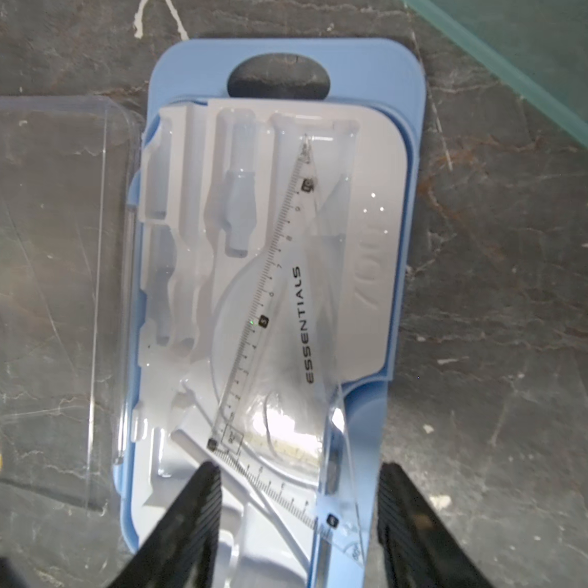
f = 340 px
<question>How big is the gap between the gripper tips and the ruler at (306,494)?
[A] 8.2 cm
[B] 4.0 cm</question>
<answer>[B]</answer>
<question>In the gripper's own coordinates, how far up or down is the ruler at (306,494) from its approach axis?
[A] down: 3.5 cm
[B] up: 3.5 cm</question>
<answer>[A]</answer>
